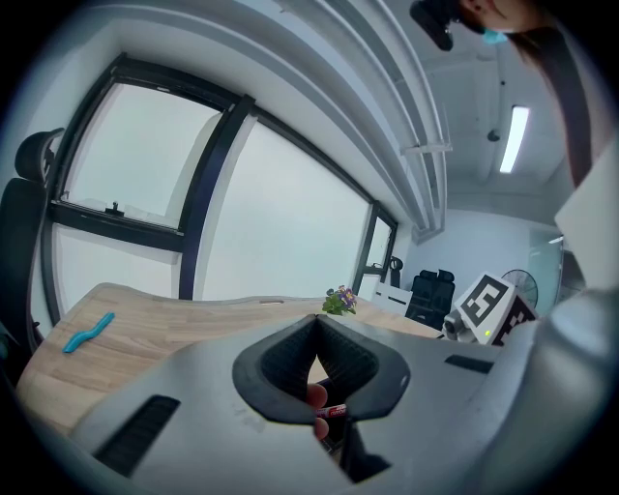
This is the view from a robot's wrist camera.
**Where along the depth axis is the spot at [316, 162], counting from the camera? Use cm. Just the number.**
110

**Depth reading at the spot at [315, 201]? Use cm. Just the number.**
117

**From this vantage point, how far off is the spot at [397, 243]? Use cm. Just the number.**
227

